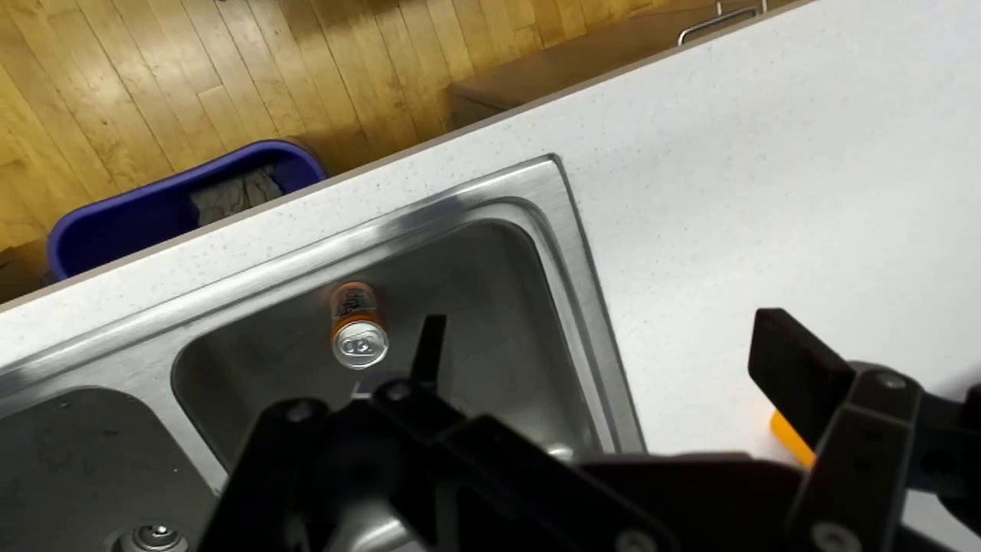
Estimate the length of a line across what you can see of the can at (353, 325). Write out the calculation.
Real size ≈ 4.9 cm
Opposite edges: (331, 332), (380, 318)
Apparent size = √((380 - 331)² + (332 - 318)²) = 51 px
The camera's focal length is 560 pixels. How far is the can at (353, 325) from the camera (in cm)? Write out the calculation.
Depth = focal length · real size / apparent size = 560 · 4.9 / 51 = 53.8 cm
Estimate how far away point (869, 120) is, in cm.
58.6
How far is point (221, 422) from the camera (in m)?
0.559
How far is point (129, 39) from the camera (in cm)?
112.8
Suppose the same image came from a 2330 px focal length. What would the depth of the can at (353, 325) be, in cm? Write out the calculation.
Depth = focal length · real size / apparent size = 2330 · 4.9 / 51 = 223.9 cm
